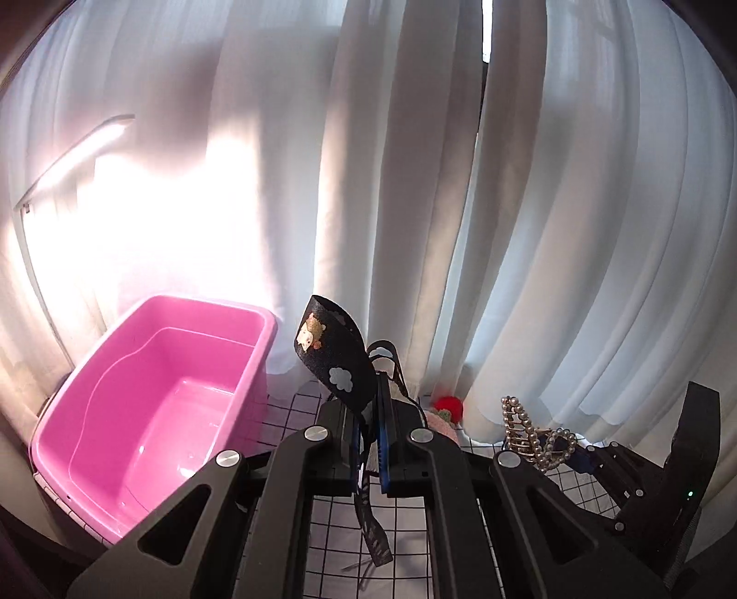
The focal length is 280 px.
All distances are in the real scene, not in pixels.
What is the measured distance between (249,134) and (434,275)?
28.0 cm

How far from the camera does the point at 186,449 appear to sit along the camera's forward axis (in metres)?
0.346

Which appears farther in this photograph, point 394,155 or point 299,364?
point 299,364

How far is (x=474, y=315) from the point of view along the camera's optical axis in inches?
15.84

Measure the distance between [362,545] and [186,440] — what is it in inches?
12.52

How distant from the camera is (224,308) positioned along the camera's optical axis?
1.247ft

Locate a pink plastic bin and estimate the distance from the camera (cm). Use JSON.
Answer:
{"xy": [152, 392], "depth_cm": 37.4}

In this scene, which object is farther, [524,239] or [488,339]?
[488,339]

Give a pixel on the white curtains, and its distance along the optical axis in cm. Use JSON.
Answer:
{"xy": [457, 207], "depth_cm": 30.1}

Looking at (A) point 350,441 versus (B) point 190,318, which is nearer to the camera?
(A) point 350,441

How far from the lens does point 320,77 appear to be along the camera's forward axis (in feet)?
0.792

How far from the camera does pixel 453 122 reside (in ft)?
0.846

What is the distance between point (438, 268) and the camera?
33.8 cm

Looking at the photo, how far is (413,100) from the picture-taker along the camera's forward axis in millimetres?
238

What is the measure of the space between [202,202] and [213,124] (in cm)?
12.4

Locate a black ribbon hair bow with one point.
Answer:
[334, 355]

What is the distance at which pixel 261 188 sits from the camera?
27.7cm

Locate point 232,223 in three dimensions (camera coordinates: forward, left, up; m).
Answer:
(0.310, 0.166, 0.105)

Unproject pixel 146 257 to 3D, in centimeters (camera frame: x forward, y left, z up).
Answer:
(33.7, 34.4, 8.0)

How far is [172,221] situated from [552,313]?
56.1cm

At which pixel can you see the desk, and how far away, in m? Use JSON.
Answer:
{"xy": [406, 521], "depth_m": 0.326}
